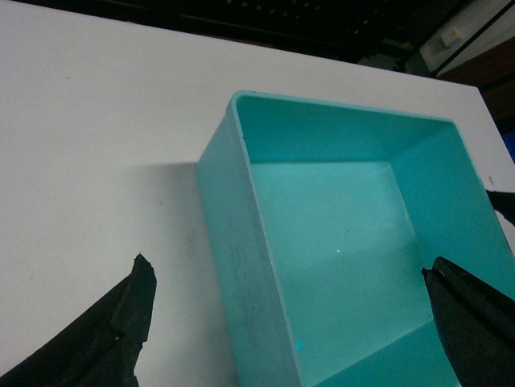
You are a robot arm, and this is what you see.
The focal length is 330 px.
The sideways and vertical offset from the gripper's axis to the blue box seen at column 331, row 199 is 70 millimetres right and 122 millimetres down.
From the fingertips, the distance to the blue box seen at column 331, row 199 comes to 289 millimetres.
